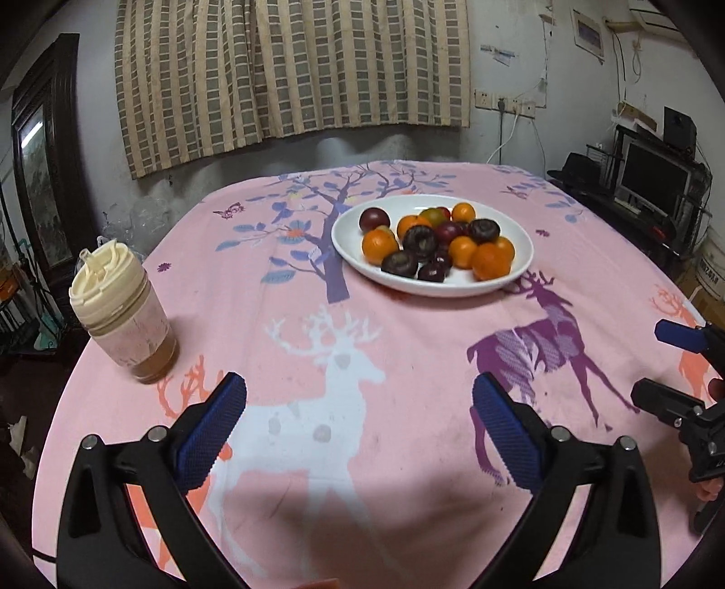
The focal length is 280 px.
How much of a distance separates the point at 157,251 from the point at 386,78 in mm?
968

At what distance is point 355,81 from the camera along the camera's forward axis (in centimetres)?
76.1

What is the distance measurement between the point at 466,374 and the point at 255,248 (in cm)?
31.9

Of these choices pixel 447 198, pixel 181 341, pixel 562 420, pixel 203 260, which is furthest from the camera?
pixel 447 198

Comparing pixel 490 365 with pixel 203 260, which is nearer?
pixel 490 365

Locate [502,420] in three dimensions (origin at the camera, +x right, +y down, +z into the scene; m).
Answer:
(0.050, 0.043, 0.081)

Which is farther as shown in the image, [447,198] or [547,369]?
[447,198]

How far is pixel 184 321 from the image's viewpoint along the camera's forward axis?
0.268 meters

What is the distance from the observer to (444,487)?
0.459 ft

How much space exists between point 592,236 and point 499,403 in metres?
0.472

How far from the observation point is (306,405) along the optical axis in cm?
19.5

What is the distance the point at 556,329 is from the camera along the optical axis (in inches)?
8.92

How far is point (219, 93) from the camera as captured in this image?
26.83 inches

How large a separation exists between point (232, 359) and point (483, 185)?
1.947ft

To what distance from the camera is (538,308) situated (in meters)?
0.251

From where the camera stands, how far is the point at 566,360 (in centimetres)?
19.8

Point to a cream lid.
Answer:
(110, 288)

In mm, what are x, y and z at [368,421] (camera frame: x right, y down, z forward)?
(7, 87, 184)

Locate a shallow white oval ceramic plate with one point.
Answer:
[521,252]
